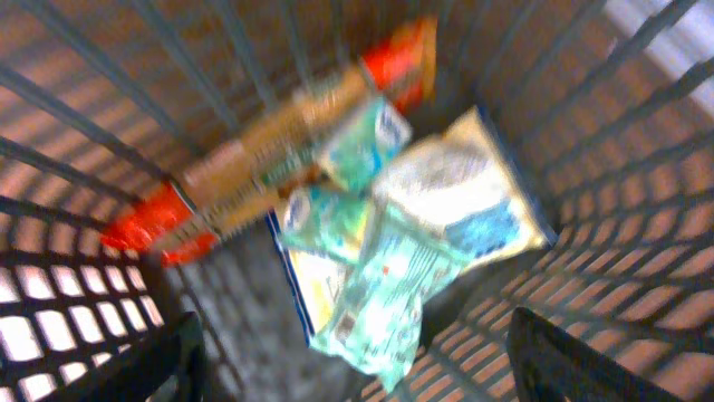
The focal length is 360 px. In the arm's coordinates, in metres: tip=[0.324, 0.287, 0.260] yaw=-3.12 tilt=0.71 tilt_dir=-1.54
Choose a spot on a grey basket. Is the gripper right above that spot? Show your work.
Grey basket: at (140, 78)
Spot straight below the gripper: (359, 306)
Error right in the image ≈ -0.128 m
Error up in the image ≈ 0.130 m
Image right, in the arm's axes = (cos(yaw), sin(yaw)) = (cos(-3.12), sin(-3.12)) = (-1.000, -0.022)
Image up, in the arm's axes = (-sin(yaw), cos(yaw)) = (0.022, -1.000)
Move = error right × image right + error up × image up = -0.128 × (-1.000, -0.022) + 0.130 × (0.022, -1.000) = (0.131, -0.127) m
Target = tip + move = (0.324, 0.287) + (0.131, -0.127) = (0.455, 0.160) m
Distance to move = √(0.131² + (-0.127)²) = 0.182 m
Lined up (within 0.02 m)? 0.182 ≥ 0.02, so no
